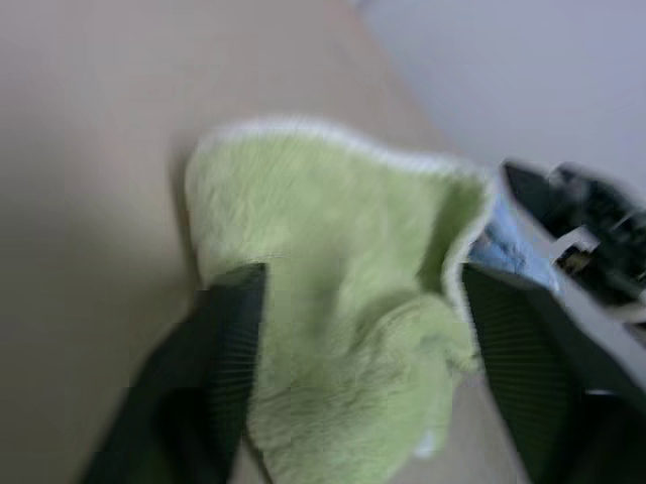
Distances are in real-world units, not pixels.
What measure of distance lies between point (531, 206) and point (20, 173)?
11.04 inches

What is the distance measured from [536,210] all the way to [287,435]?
9.40 inches

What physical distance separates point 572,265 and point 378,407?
0.679 ft

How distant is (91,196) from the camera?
0.401 feet

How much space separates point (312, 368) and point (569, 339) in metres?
0.08

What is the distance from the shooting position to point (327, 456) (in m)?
0.11

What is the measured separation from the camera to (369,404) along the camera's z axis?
12.4cm

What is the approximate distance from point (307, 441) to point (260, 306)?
0.151 feet

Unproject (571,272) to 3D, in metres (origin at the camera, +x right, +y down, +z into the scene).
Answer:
(0.166, 0.020, 0.264)

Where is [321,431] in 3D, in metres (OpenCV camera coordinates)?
(0.000, 0.054, 0.114)

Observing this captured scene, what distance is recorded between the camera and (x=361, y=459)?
117mm

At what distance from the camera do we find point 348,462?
0.11 metres

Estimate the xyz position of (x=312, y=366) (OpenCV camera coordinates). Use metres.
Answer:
(-0.003, 0.039, 0.125)

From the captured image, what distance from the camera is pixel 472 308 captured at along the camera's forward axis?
0.10 m

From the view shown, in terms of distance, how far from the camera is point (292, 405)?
11.6 centimetres

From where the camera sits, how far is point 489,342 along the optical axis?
88 mm

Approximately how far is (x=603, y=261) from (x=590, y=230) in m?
0.02

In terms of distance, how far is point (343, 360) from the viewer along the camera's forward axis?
13.0 centimetres
